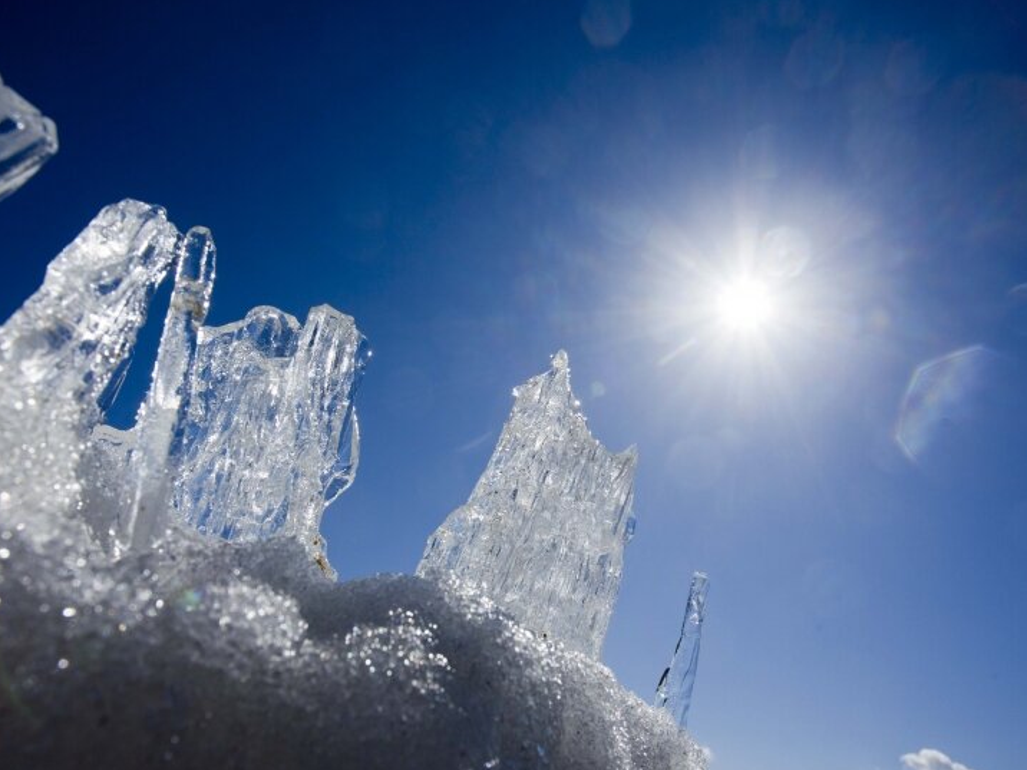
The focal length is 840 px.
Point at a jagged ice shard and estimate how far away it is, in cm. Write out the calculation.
Position in the image: (159, 417)
Edge pixels: (112, 552), (208, 230)
Apparent size = √((208 - 112)² + (552 - 230)²) = 336 px
Actual size ≈ 15.0 cm
Distance = focal length × actual size / apparent size = 840 × 15.0 / 336 = 37.5 cm
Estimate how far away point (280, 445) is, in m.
0.562
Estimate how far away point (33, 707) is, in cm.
20.7
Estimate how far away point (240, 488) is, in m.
0.558
